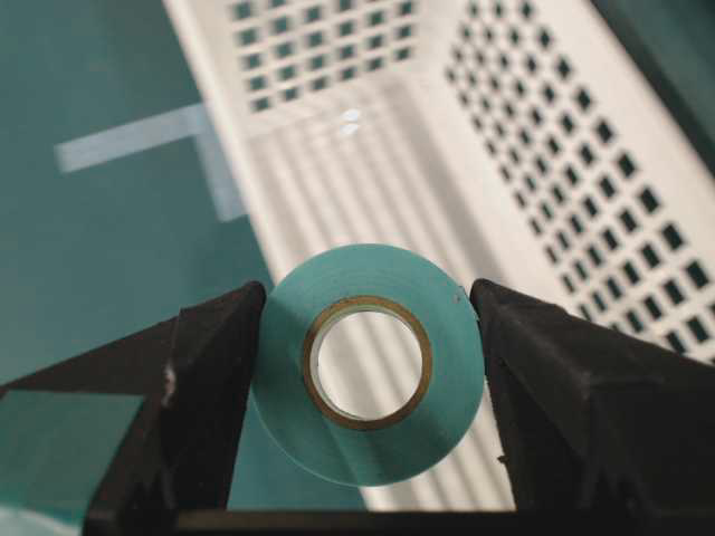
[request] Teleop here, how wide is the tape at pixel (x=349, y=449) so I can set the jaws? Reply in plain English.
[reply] Side to side, the width of the tape at pixel (x=349, y=449) is about 4.6 cm.
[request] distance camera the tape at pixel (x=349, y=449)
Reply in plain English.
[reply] By my estimate, the tape at pixel (x=349, y=449) is 14.6 cm from the camera.
